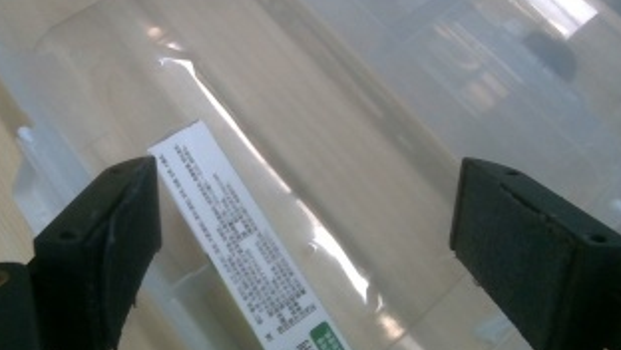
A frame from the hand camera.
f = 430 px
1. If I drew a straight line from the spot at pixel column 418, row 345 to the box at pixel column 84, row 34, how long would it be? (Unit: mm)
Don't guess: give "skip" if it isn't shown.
299 millimeters
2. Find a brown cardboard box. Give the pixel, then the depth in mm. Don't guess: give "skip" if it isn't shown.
skip
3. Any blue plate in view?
no
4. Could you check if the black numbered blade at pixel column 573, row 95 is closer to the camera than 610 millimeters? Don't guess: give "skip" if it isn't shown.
skip
